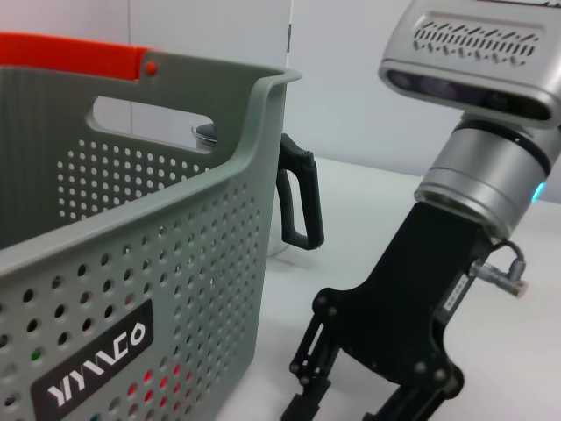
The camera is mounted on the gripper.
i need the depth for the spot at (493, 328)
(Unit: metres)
0.438 metres
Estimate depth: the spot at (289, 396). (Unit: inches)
13.5 inches
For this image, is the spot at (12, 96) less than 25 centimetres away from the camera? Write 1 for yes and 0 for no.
0
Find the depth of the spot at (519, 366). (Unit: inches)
15.4 inches
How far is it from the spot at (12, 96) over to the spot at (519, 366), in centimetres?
42.0 centimetres
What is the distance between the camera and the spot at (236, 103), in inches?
13.5 inches
